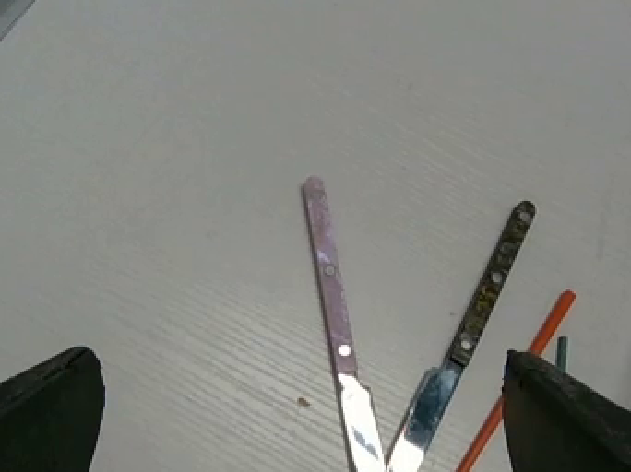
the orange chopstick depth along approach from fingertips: 188 millimeters
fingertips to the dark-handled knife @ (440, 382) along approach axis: 131 millimeters
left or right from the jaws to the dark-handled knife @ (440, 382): right
